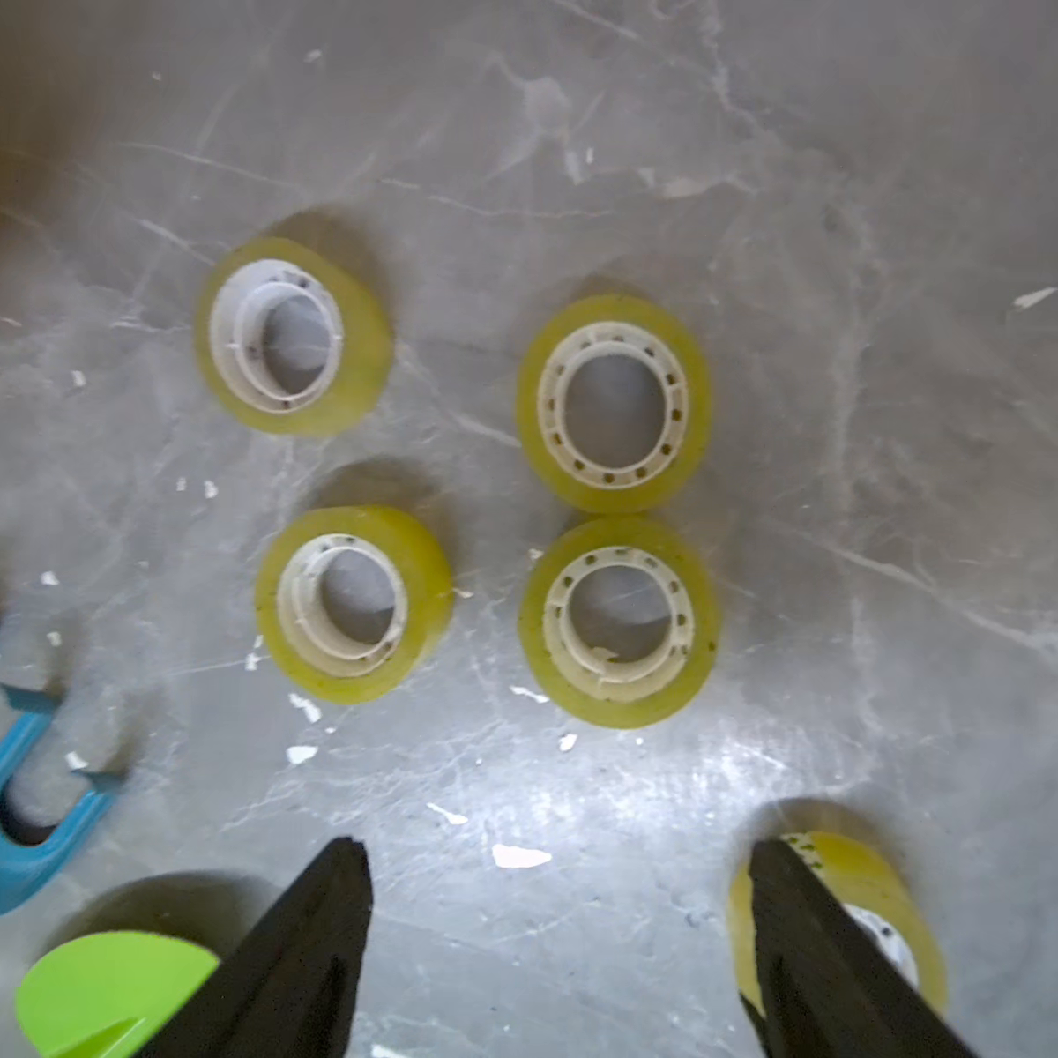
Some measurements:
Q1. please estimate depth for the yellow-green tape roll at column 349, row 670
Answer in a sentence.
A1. The distance between the lens and the yellow-green tape roll at column 349, row 670 is 6.2 inches.

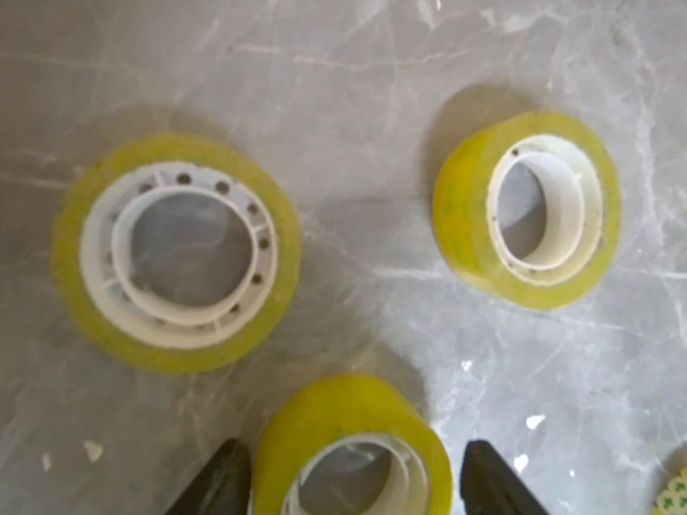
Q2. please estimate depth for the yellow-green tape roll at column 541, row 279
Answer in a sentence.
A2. The distance between the lens and the yellow-green tape roll at column 541, row 279 is 3.9 inches.

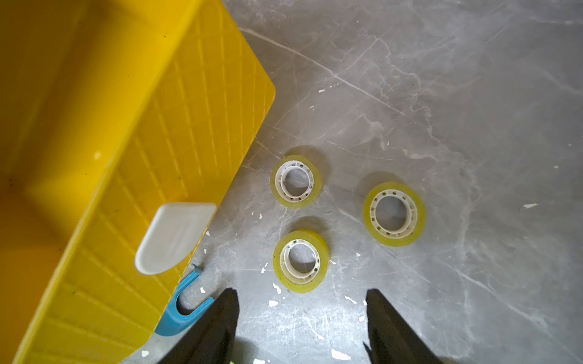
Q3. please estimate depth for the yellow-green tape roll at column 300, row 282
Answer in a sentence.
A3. The distance between the lens and the yellow-green tape roll at column 300, row 282 is 6.9 inches.

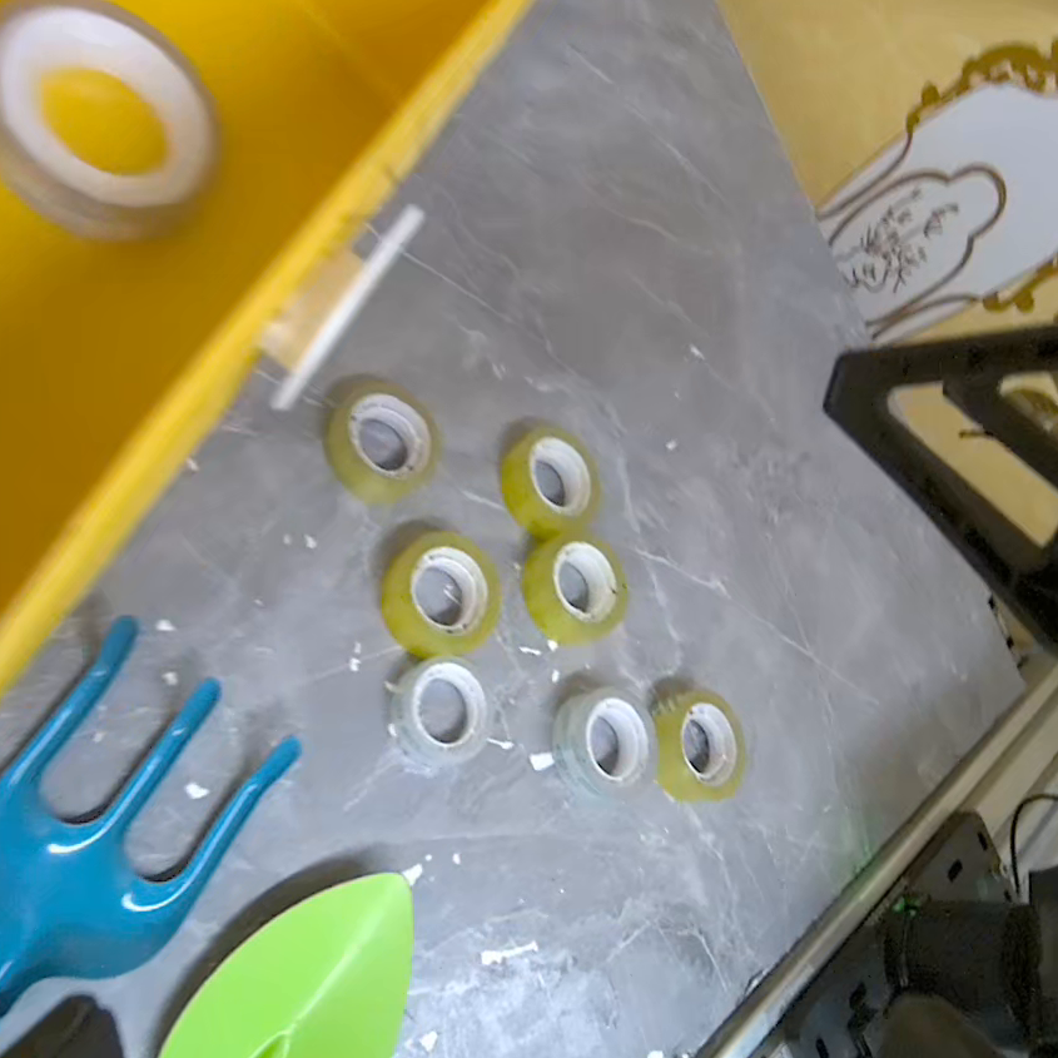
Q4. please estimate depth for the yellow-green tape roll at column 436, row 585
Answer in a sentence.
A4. The distance between the lens and the yellow-green tape roll at column 436, row 585 is 14.5 inches.

